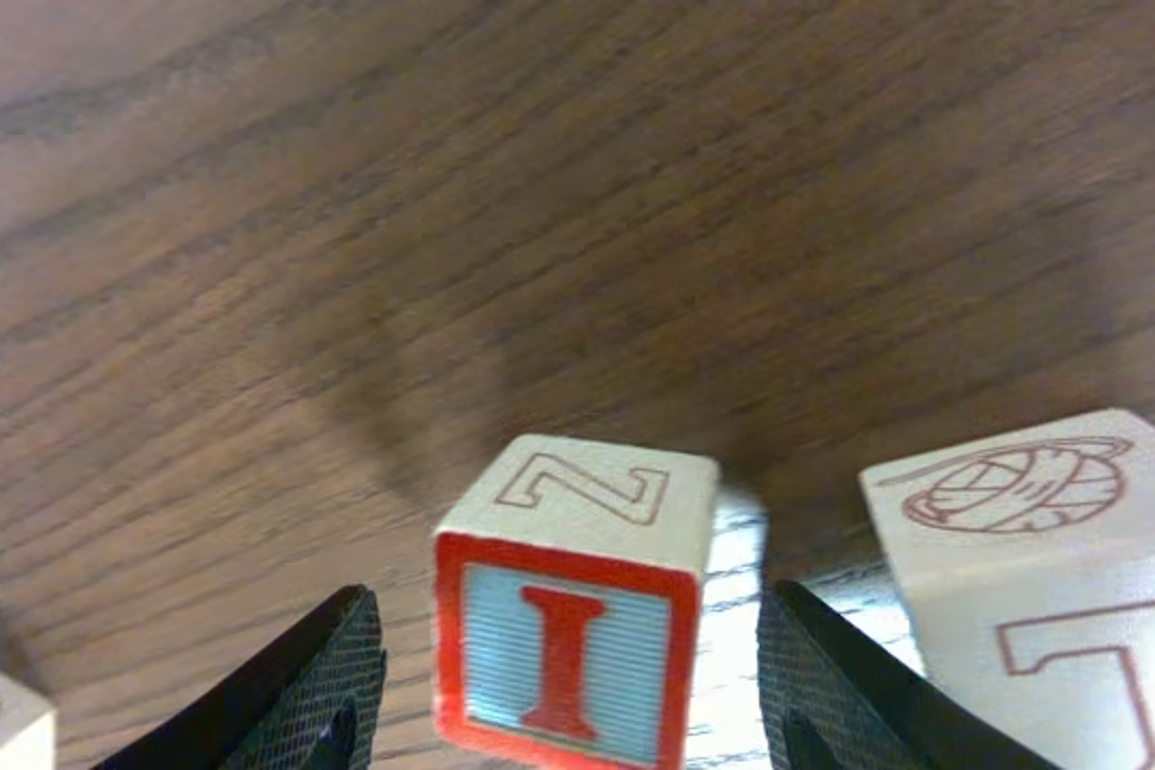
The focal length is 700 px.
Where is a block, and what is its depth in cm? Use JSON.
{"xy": [574, 535], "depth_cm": 7.5}
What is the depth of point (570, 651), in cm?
7.5
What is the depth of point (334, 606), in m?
0.086
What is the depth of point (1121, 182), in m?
0.076
